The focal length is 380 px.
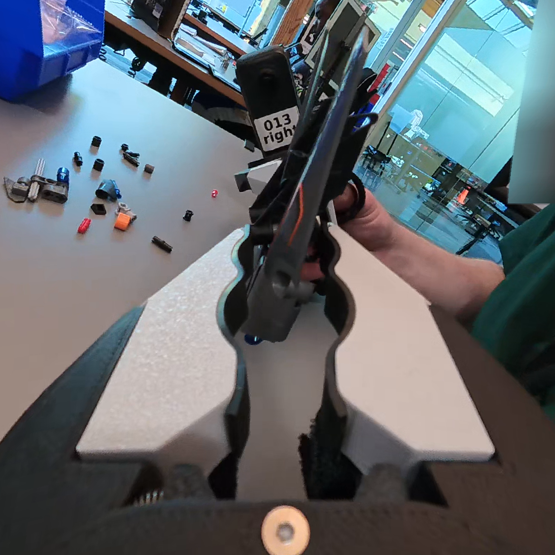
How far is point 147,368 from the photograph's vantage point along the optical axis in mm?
79

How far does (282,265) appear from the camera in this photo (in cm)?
11.1

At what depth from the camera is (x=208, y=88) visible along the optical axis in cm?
156.7

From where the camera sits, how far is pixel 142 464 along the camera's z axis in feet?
0.206

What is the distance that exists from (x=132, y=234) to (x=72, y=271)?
6.7 centimetres

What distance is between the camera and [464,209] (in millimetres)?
4530

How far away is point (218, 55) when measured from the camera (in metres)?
2.162

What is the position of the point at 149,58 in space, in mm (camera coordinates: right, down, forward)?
(-500, -862, 1498)

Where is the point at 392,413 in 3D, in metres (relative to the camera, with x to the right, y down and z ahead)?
(0.021, 0.024, 0.068)

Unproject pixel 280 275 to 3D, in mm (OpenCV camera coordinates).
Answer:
(1, -1, 113)

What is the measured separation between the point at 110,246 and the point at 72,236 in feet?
0.077

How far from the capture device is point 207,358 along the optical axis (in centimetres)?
8.0

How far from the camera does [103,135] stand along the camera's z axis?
0.390m

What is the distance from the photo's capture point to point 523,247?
1.223 ft

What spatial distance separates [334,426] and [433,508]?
24 mm

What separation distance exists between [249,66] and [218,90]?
4.453 ft
